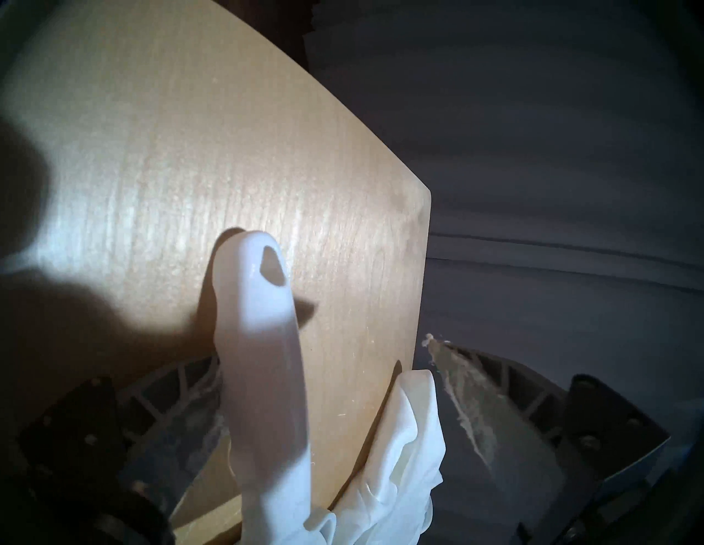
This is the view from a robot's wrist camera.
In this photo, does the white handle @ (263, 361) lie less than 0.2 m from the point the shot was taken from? yes
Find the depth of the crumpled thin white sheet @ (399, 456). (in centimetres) about 28.5 cm
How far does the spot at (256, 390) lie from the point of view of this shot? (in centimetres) about 8.3 cm
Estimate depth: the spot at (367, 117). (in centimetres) about 100.3 cm
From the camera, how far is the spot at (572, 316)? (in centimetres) about 75.0 cm
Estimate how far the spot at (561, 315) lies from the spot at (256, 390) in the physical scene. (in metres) about 0.988 m
